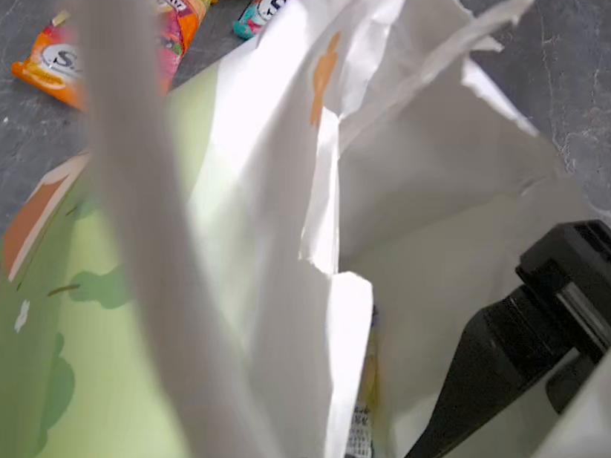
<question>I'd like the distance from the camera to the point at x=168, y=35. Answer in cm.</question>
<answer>That's 44.1 centimetres.</answer>
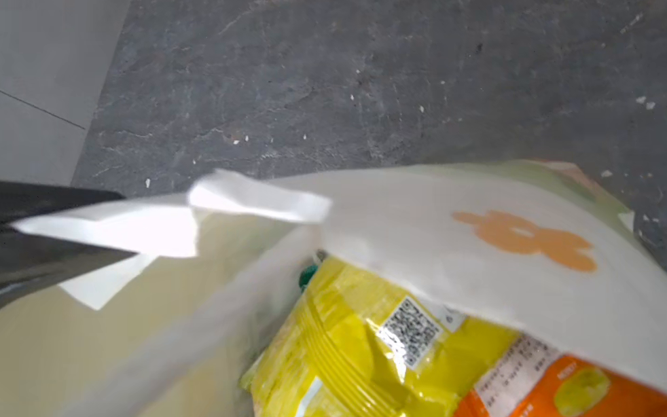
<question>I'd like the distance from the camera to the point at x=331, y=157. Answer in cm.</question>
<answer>That's 42.3 centimetres.</answer>
